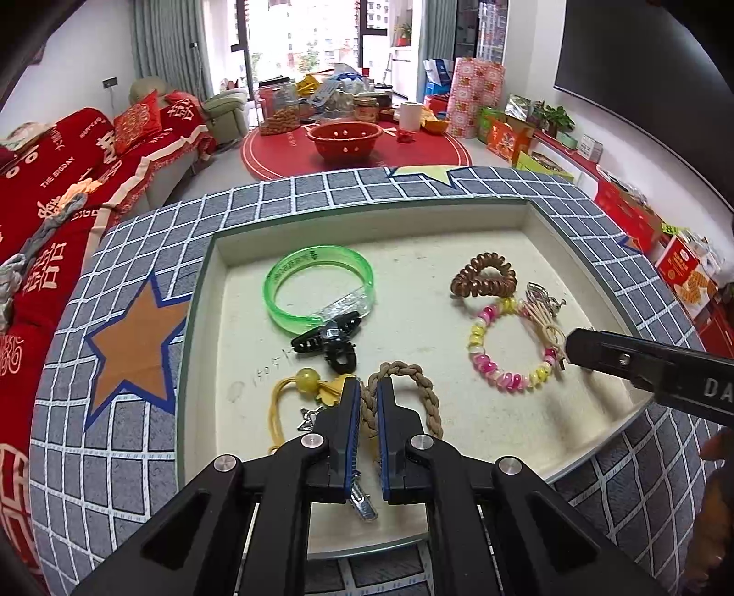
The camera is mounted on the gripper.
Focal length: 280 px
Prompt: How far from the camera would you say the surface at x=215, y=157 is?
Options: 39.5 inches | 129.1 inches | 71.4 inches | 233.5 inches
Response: 71.4 inches

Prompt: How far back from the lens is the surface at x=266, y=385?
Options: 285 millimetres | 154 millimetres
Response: 154 millimetres

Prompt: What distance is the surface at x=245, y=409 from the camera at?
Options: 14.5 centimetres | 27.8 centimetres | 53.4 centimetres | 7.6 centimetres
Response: 14.5 centimetres

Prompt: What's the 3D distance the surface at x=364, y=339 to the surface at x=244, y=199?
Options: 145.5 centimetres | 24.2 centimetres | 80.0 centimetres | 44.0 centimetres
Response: 24.2 centimetres

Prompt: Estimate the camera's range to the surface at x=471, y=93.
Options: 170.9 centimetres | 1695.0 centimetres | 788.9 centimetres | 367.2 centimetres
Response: 170.9 centimetres

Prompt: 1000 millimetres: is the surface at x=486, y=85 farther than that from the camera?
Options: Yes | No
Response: Yes

